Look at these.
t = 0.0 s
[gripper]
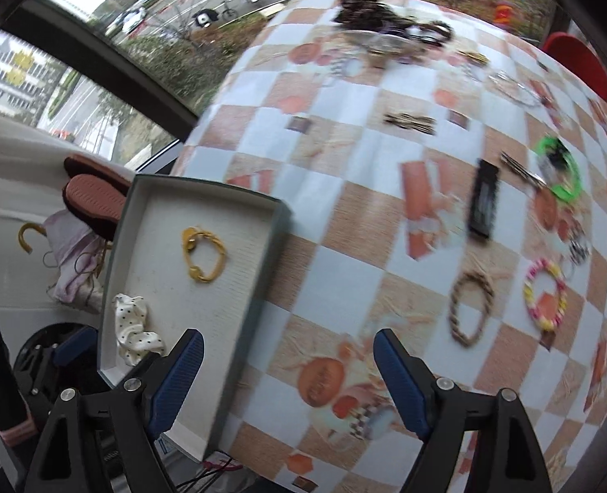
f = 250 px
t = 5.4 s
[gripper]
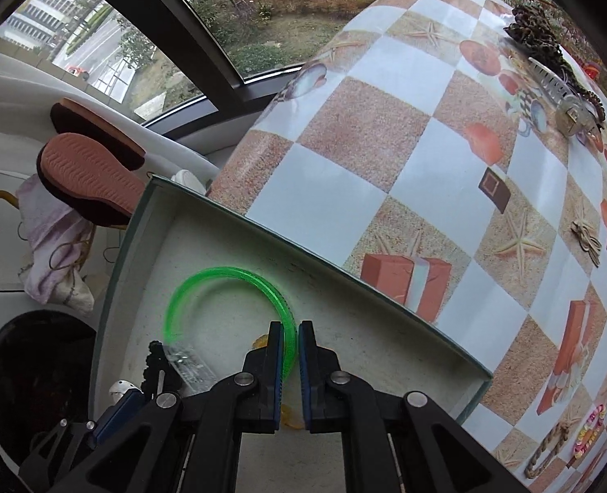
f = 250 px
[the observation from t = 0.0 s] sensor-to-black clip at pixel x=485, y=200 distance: 7.4 inches
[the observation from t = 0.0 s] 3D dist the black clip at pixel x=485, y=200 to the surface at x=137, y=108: 31.3 inches
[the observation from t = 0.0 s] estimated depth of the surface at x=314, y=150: 9.6 inches
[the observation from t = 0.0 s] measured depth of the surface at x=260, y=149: 10.1 inches
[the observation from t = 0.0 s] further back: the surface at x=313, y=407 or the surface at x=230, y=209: the surface at x=230, y=209
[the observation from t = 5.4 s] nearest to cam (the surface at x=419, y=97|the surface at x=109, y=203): the surface at x=419, y=97
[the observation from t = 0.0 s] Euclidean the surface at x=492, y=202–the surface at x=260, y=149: 9.6 inches
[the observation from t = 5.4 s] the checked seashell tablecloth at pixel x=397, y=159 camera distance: 5.3 inches
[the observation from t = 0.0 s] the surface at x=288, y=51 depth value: 11.0 inches
